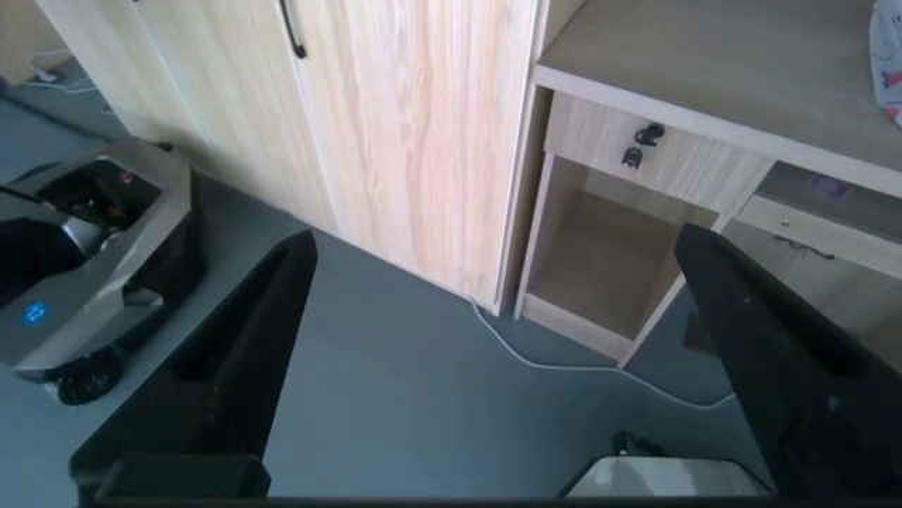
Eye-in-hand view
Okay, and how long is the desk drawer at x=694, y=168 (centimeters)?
29.5 cm
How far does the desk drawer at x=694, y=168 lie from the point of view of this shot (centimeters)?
65.2 cm
